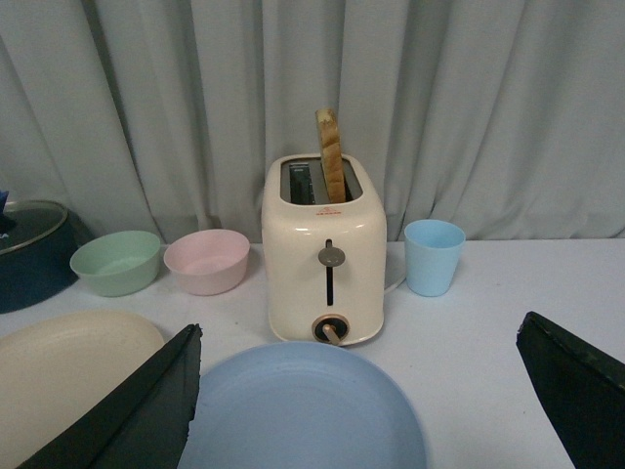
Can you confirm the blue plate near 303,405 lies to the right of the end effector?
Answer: no
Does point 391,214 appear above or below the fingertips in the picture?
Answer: above
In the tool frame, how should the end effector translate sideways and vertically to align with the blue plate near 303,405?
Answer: left 1.8cm, down 25.1cm
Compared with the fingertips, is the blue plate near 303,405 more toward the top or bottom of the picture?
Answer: bottom
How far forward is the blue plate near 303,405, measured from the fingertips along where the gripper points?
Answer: 16.3cm
